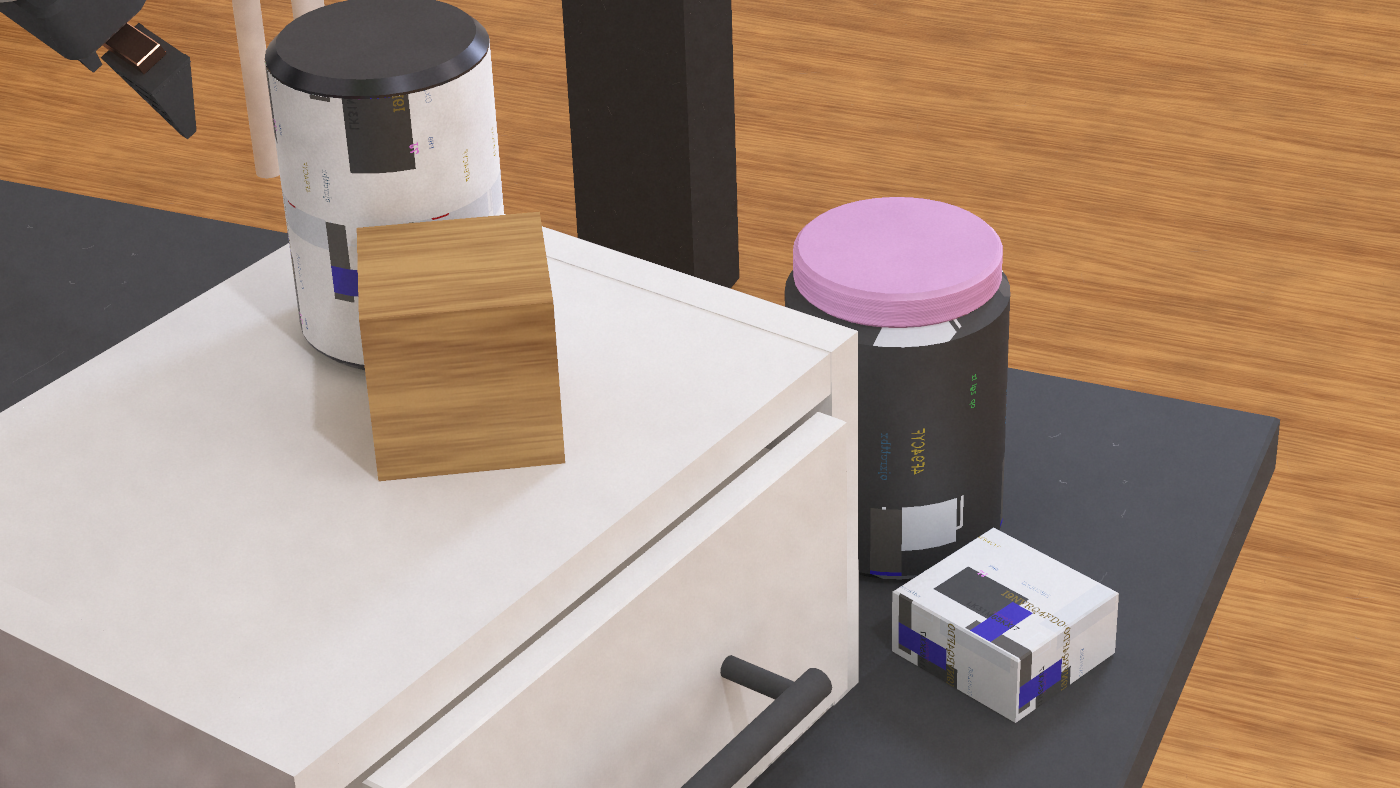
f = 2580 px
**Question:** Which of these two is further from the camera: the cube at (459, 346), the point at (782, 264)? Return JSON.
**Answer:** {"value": "point at (782, 264)"}

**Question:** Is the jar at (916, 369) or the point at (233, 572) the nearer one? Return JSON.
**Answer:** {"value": "point at (233, 572)"}

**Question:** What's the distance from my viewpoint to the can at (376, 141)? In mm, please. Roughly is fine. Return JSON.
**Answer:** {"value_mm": 831}

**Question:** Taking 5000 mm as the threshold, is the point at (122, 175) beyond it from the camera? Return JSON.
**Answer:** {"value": false}

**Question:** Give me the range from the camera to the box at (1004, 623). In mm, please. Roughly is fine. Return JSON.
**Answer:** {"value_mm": 956}

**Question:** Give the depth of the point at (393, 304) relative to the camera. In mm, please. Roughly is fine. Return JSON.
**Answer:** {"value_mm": 802}

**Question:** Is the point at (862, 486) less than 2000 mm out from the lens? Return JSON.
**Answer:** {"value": true}

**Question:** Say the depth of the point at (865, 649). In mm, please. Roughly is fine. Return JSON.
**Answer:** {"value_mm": 994}

